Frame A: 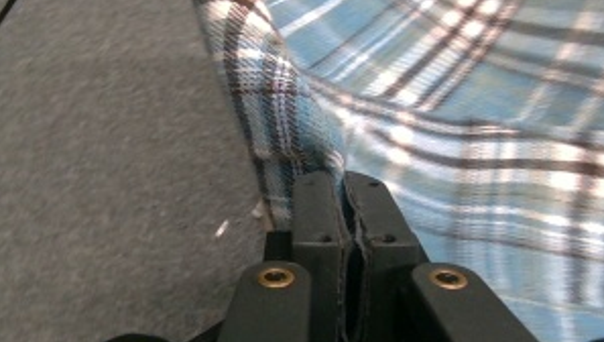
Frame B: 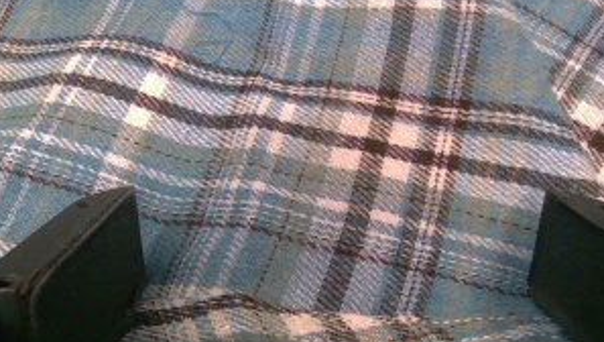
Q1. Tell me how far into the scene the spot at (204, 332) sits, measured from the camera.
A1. 0.087 m

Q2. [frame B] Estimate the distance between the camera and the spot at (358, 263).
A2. 0.109 m

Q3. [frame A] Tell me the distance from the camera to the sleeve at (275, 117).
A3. 0.108 m

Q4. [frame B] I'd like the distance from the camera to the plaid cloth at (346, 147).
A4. 0.120 m

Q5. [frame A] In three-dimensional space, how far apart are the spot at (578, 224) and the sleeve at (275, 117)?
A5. 0.096 m

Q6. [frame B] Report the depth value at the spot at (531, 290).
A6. 0.091 m

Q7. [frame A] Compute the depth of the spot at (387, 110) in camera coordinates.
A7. 0.154 m

